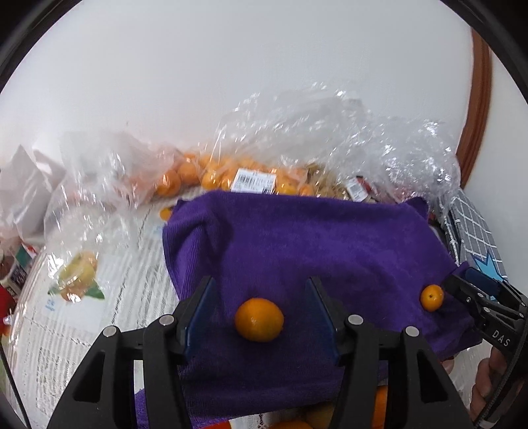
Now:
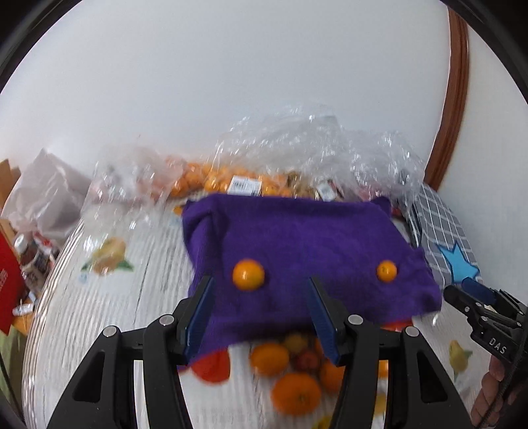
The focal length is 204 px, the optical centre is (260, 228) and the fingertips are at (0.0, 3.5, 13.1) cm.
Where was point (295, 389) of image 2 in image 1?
out of view
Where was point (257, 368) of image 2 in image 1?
out of view
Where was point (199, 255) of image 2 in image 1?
[187, 282]
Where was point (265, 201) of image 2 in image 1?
[280, 202]
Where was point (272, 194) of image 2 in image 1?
[290, 193]
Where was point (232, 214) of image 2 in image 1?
[235, 219]
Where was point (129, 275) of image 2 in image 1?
[99, 304]
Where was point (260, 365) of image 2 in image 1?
out of view
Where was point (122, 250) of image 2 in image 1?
[93, 270]
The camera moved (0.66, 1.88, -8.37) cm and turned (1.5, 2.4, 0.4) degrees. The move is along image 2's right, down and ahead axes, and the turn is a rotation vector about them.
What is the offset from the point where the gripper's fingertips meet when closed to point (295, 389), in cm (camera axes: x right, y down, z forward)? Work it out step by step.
Match in image 1: out of view, so can't triangulate
Depth ≈ 12.2 cm
Right of the camera ≈ 2.8 cm
Down from the camera ≈ 12.7 cm
From the fingertips = (right, down, depth) - fingertips = (2.8, 12.7, 12.2) - (0.0, 3.5, 13.1) = (2.8, 9.2, -0.9) cm
Is that point where the fingertips would close? no
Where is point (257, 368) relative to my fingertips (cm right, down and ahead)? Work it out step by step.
Match in image 1: out of view, so can't triangulate
Depth ≈ 14.6 cm
Right of the camera ≈ -0.3 cm
Down from the camera ≈ 12.1 cm
From the fingertips = (right, down, depth) - fingertips = (-0.3, 12.1, 14.6) - (0.0, 3.5, 13.1) = (-0.3, 8.6, 1.5) cm
Is that point where the fingertips would close? no
